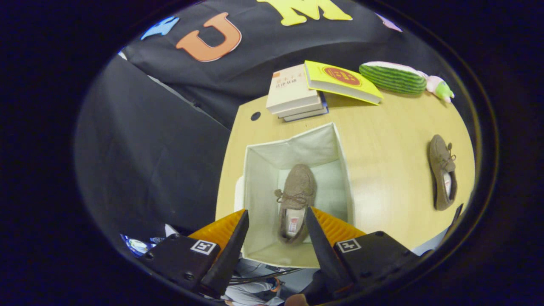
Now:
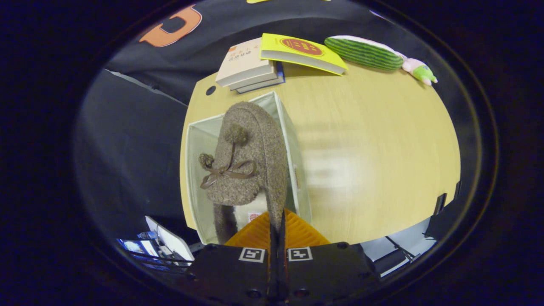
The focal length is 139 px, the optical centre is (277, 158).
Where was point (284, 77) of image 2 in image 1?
[328, 107]
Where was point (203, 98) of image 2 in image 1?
[247, 123]
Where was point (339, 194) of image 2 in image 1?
[378, 218]
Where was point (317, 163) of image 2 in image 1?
[361, 190]
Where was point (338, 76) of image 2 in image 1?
[376, 106]
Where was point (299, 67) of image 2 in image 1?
[341, 97]
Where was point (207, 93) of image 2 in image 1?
[252, 119]
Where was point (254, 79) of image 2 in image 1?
[302, 108]
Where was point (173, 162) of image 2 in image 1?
[206, 181]
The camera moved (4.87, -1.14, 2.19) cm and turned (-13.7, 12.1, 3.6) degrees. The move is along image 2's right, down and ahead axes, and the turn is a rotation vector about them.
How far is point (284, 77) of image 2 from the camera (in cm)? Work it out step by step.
Match in image 1: (328, 107)
Lens distortion: too large to triangulate
Estimated depth ≈ 39.5 cm
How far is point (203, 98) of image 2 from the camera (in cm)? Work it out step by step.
Match in image 1: (247, 123)
Lens distortion: too large to triangulate
Estimated depth ≈ 50.0 cm
